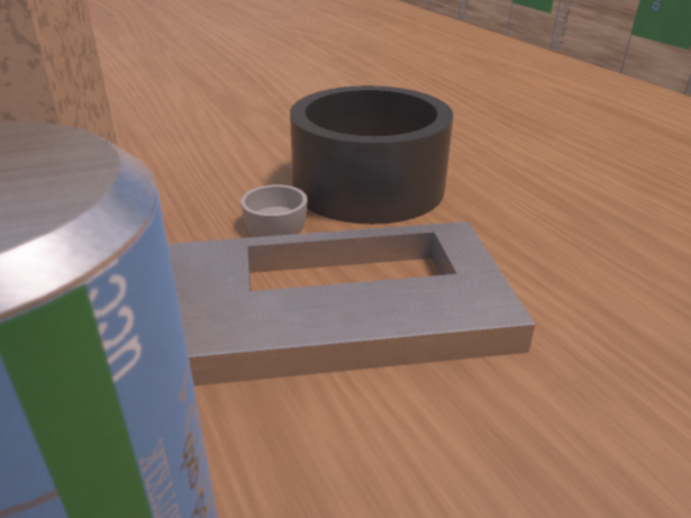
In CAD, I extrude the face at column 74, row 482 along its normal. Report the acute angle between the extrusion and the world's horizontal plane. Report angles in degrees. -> 0
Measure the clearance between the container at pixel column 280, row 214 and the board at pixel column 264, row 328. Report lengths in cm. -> 2
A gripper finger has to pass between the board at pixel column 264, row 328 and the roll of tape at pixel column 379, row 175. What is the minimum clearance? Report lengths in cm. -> 3
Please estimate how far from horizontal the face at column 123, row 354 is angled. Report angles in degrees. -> 90
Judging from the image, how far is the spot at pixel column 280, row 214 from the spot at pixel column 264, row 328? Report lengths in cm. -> 9
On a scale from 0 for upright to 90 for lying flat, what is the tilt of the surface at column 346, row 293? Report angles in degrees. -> 90
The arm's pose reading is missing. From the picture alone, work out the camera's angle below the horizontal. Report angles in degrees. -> 33
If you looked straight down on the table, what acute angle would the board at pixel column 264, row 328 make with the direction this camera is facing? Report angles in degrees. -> 81
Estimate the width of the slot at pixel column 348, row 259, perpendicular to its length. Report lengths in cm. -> 4
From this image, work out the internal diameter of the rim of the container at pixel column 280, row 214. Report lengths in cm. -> 3
